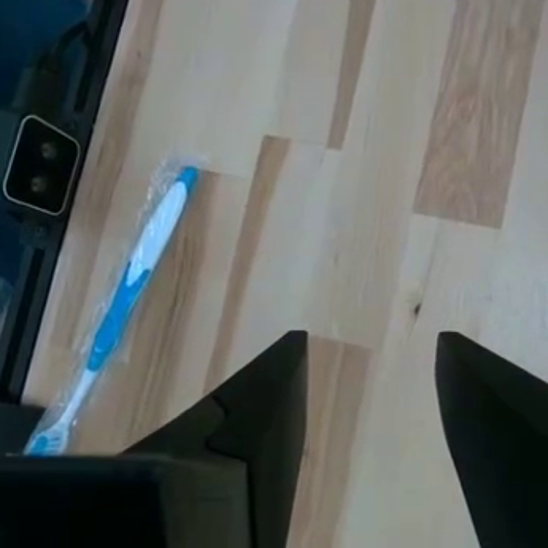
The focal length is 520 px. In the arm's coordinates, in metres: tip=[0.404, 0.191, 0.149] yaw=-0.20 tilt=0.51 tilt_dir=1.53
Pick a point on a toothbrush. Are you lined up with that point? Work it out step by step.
Toothbrush: at (50, 439)
Going straight down, the gripper lands at: (373, 345)
Gap right in the image ≈ -0.168 m
Gap up in the image ≈ -0.049 m
Image right, in the arm's axes = (cos(yaw), sin(yaw)) = (cos(-0.20), sin(-0.20)) = (0.980, -0.199)
Image up, in the arm's axes = (-sin(yaw), cos(yaw)) = (0.199, 0.980)
Move = gap right × image right + gap up × image up = -0.168 × (0.980, -0.199) + (-0.049) × (0.199, 0.980) = (-0.174, -0.015) m
New position = tip + move = (0.404, 0.191) + (-0.174, -0.015) = (0.230, 0.176) m
Length of the move = √((-0.174)² + (-0.015)²) = 0.175 m
Lined up (within 0.02 m)? 0.175 ≥ 0.02, so no
